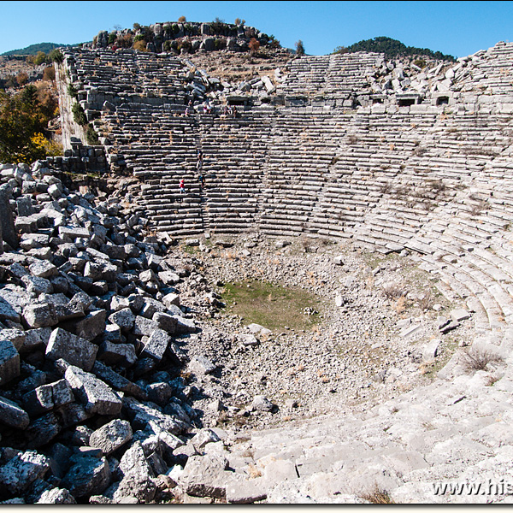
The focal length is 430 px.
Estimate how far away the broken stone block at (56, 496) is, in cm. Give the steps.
Endpoints: (36, 501), (76, 501)
Real span: about 35.3 cm
Apparent span = 76 - 36 = 40 px
Depth = focal length * real span / apparent span = 430 * 35.3 / 40 = 379.5 cm
